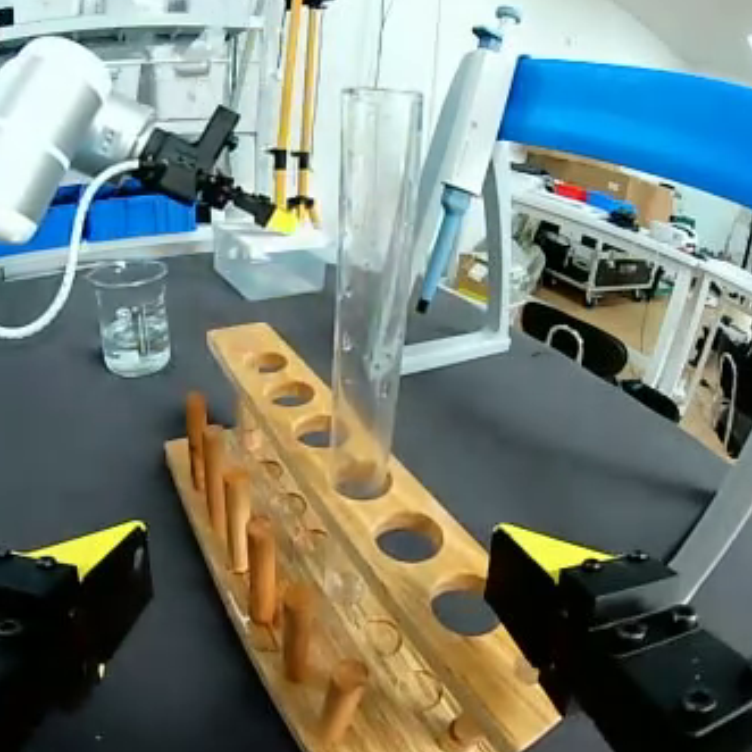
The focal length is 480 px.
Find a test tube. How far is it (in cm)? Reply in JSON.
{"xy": [382, 121], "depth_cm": 10.3}
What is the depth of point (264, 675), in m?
0.160
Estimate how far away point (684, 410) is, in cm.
177.4
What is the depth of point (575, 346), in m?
1.046
